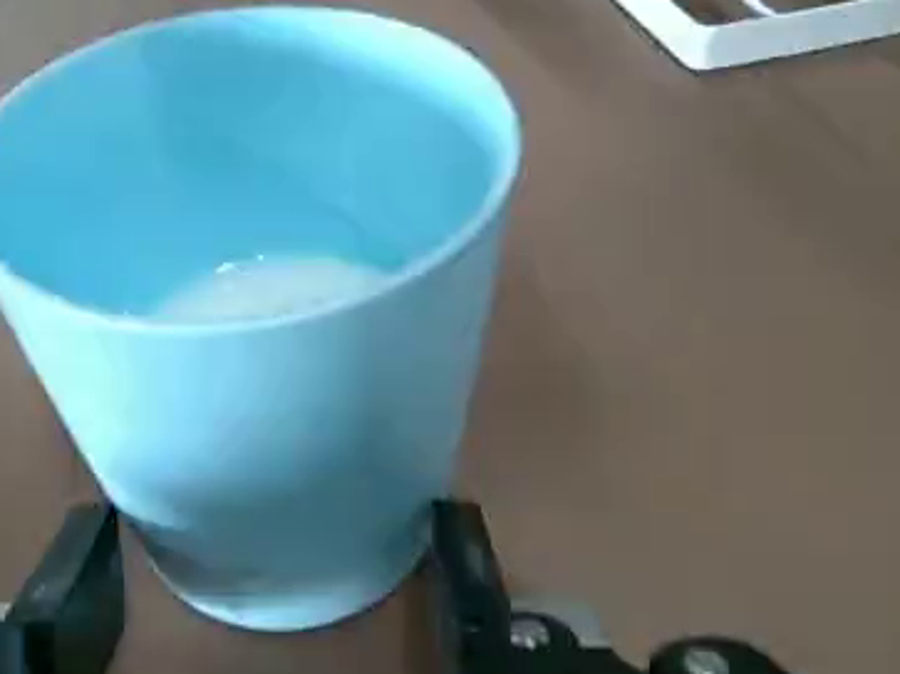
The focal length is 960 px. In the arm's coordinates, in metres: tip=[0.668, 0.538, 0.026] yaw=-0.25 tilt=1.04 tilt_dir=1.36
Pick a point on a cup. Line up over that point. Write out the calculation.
Cup: pixel (244, 296)
Spot straight below the gripper: (294, 597)
Offset right in the picture ~ -0.006 m
Offset up in the picture ~ 0.035 m
Picture right, in the arm's axes = (cos(yaw), sin(yaw)) = (cos(-0.25), sin(-0.25)) = (0.969, -0.247)
Picture up, in the arm's axes = (-sin(yaw), cos(yaw)) = (0.247, 0.969)
Move = offset right * picture right + offset up * picture up = -0.006 * (0.969, -0.247) + 0.035 * (0.247, 0.969) = (0.003, 0.035) m
New position = tip + move = (0.668, 0.538) + (0.003, 0.035) = (0.671, 0.573) m
Length of the move = sqrt(0.003**2 + 0.035**2) = 0.035 m
Lined up before the move (within 0.02 m)? 0.035 >= 0.02, so no
